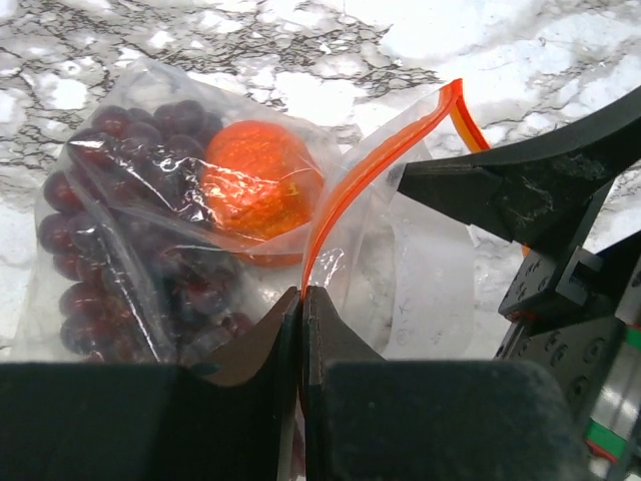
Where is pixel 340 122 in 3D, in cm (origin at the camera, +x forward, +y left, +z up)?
(27.3, -1.1, 8.6)

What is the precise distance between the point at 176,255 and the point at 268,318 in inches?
3.74

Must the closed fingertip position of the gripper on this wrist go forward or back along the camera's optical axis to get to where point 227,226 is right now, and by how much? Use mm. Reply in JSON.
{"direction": "forward", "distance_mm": 39}

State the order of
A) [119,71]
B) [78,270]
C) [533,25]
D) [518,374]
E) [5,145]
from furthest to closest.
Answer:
[533,25]
[119,71]
[5,145]
[78,270]
[518,374]

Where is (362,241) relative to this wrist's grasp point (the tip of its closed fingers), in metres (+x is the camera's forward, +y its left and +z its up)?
(0.112, -0.032, 0.022)

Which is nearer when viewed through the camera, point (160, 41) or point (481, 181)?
point (481, 181)

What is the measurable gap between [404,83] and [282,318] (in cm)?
23.8

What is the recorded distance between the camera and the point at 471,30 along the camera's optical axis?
1.007 ft

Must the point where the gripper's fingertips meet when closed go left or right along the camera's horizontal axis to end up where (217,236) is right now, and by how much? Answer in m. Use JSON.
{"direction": "left", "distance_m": 0.044}

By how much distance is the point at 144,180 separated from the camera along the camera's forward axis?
0.610 ft

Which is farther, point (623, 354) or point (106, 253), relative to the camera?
point (106, 253)

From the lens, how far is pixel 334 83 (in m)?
0.277

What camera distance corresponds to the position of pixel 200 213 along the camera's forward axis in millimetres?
188

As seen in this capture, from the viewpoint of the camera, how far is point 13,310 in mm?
217

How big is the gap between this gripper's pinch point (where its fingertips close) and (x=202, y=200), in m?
0.075

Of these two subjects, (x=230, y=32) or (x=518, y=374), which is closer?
(x=518, y=374)

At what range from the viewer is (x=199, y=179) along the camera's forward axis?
18.9 centimetres

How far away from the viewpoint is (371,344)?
25.2cm

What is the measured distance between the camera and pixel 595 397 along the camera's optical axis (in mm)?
81

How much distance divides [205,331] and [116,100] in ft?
0.530

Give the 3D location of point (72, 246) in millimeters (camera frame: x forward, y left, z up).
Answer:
(184, 119, 0)

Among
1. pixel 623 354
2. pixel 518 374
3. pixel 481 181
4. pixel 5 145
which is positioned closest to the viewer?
pixel 518 374

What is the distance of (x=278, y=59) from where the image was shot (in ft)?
0.893

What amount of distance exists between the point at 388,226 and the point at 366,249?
0.072 feet

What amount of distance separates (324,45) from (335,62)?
15 millimetres

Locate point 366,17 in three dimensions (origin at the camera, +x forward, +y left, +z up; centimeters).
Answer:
(29.1, -3.1, 17.0)

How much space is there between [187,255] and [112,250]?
0.035 meters
